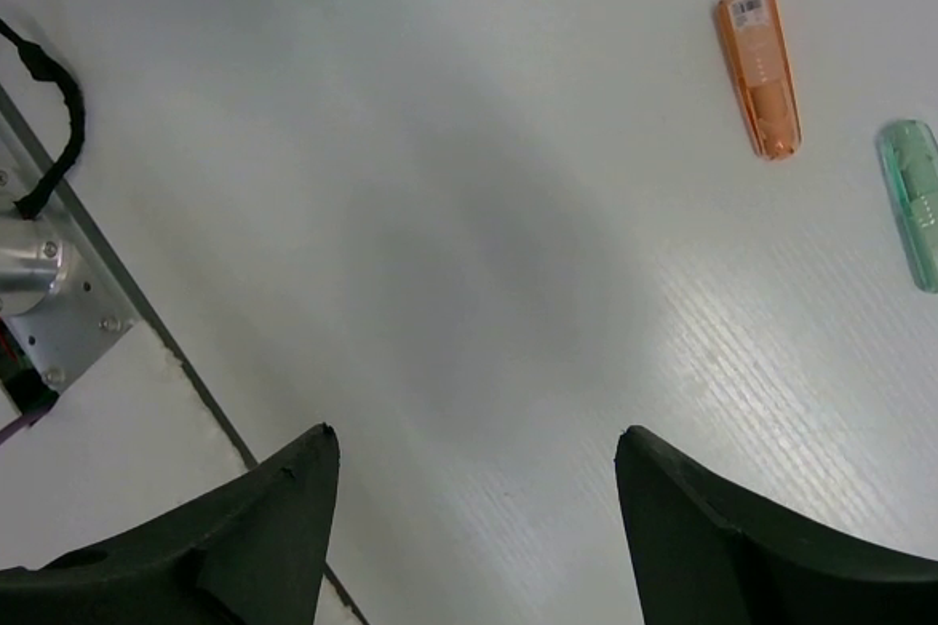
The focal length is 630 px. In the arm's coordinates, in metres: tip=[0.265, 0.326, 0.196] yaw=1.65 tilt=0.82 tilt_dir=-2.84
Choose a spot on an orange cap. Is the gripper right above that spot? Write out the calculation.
Orange cap: at (750, 15)
Going straight down, the gripper lands at: (568, 361)
Offset right in the image ≈ 0.091 m
Offset up in the image ≈ 0.173 m
Image right, in the arm's axes = (cos(yaw), sin(yaw)) = (cos(1.65), sin(1.65)) = (-0.079, 0.997)
Image up, in the arm's axes = (-sin(yaw), cos(yaw)) = (-0.997, -0.079)
Move = offset right · image right + offset up · image up = 0.091 · (-0.079, 0.997) + 0.173 · (-0.997, -0.079) = (-0.180, 0.077) m
Target = tip + move = (0.265, 0.326) + (-0.180, 0.077) = (0.085, 0.403) m
Distance to move = √((-0.180)² + 0.077²) = 0.196 m
Lined up (within 0.02 m)? 0.196 ≥ 0.02, so no
